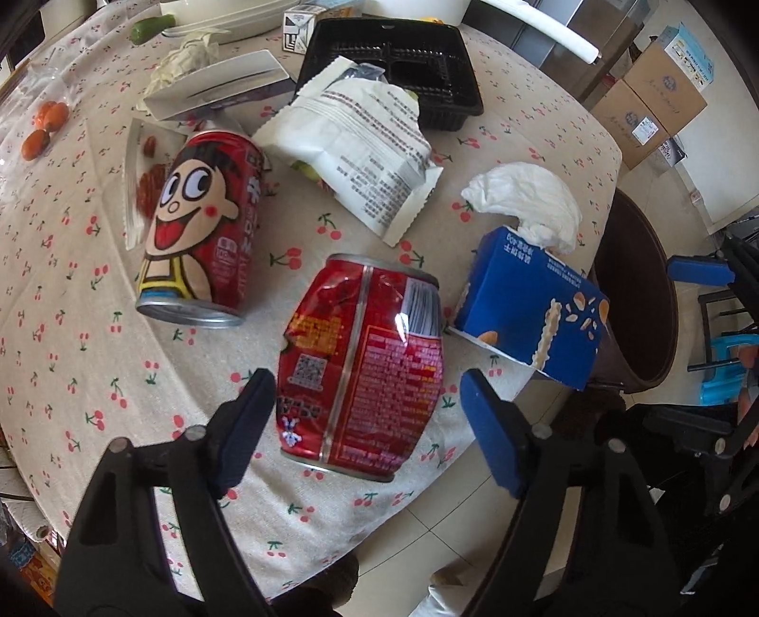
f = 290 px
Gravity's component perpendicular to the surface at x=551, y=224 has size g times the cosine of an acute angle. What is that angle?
Around 10 degrees.

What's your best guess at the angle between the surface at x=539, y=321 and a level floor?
Around 14 degrees.

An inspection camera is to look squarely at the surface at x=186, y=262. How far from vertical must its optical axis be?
Around 17 degrees.

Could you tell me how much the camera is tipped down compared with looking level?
Around 73 degrees.

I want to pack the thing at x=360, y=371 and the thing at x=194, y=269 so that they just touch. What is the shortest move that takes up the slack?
Around 0.7in.

